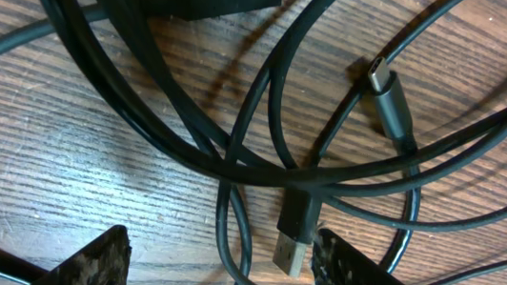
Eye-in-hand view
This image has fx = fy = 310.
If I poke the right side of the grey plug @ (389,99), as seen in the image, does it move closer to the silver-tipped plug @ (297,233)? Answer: yes
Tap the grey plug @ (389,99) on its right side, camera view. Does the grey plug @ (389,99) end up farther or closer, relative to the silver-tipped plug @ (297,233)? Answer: closer
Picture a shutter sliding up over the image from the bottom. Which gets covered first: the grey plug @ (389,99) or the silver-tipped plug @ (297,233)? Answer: the silver-tipped plug
